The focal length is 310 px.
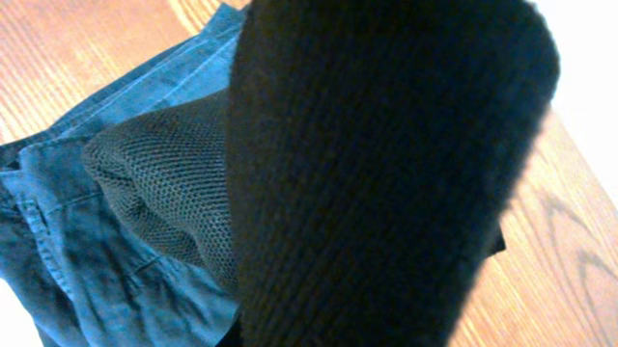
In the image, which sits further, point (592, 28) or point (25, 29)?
point (592, 28)

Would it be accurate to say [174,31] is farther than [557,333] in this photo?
No

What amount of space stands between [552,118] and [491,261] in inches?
8.72

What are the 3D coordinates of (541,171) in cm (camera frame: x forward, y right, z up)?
(40.6, 30.2, 0.4)

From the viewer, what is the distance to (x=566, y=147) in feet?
1.386

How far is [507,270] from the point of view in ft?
1.223

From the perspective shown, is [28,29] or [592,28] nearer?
[28,29]

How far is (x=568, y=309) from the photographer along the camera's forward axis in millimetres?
390

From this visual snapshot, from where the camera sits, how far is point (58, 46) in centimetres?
26.6

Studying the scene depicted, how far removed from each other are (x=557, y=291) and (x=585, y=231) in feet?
0.307

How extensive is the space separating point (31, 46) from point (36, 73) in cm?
2.4

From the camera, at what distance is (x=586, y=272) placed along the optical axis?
0.406 m

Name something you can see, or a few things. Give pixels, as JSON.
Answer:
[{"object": "black fabric", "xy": [387, 173]}, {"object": "blue garment", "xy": [78, 260]}]

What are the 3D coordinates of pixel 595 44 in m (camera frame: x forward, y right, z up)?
(0.356, 0.327, 0.149)

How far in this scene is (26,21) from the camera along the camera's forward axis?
26.1 centimetres

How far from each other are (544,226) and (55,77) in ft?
1.810

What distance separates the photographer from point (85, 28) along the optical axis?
0.895 feet

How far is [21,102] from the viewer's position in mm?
254
